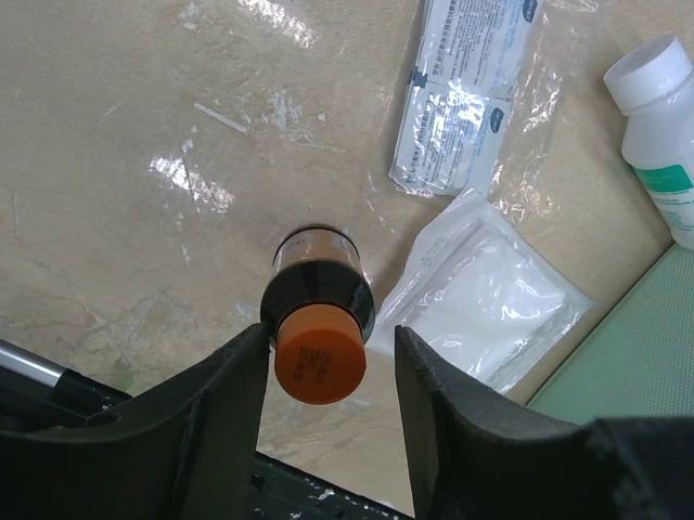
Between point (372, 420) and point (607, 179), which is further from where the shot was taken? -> Of the pair point (607, 179) and point (372, 420), the one farther out is point (372, 420).
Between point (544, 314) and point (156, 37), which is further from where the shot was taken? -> Of the pair point (156, 37) and point (544, 314), the one farther out is point (544, 314).
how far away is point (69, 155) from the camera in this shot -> Looking through the camera, point (69, 155) is about 19.6 cm away.
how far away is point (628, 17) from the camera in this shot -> The photo places point (628, 17) at a depth of 19.8 cm.
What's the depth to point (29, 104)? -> Point (29, 104) sits 18.9 cm from the camera.
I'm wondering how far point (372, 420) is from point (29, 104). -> distance from point (29, 104) to point (372, 420) is roughly 23.9 cm
